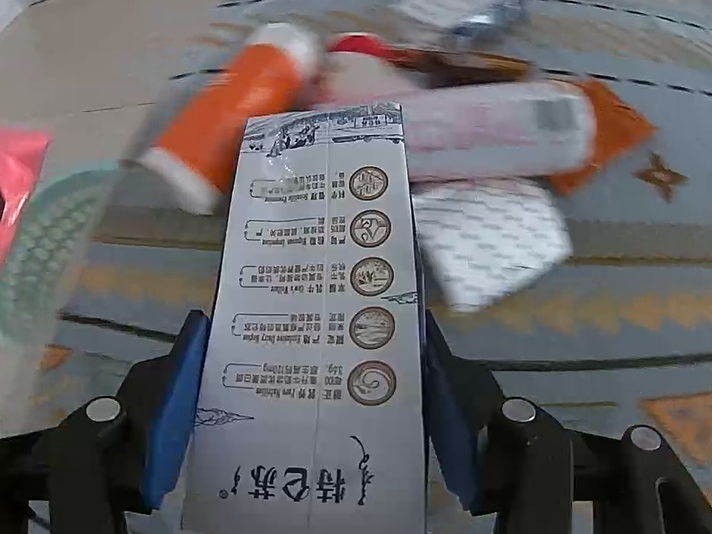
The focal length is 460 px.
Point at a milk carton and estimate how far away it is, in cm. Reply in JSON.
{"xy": [321, 324], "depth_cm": 10.9}
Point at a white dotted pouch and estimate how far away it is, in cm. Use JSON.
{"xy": [491, 243], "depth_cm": 20.8}
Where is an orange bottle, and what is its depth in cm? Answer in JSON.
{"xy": [234, 110], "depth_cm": 25.0}
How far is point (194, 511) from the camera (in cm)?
8.6
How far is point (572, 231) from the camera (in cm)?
23.2
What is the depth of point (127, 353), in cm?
23.3
